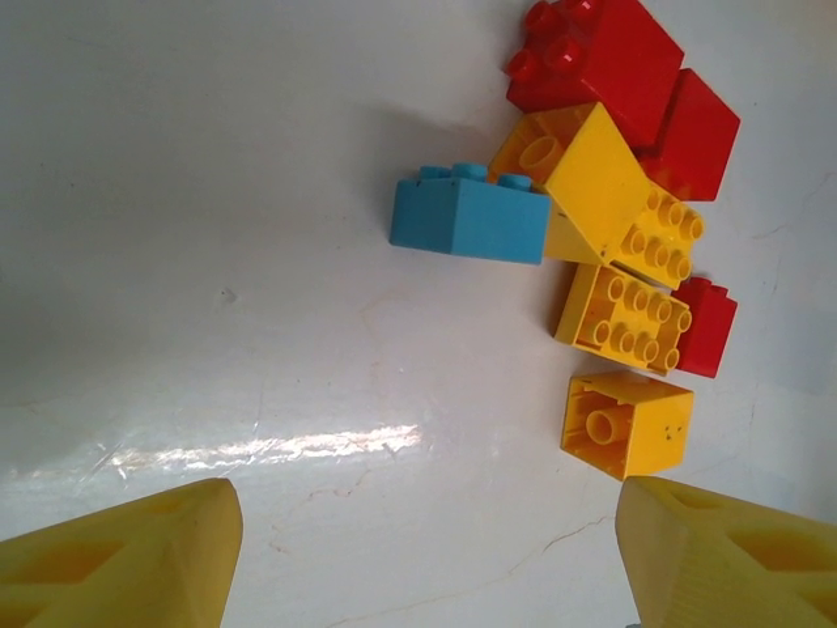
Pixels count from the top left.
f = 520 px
Is the yellow brick seen at [625, 424] inside 30 cm of the manipulator's finger tips?
A) Yes B) No
A

Let me know the depth of the smaller blue brick seen at [451, 212].
A) 8.2 cm B) 12.8 cm
B

How far do the fingertips need to slide left or right to match up with the smaller blue brick seen at [451, 212]?
0.6 cm right

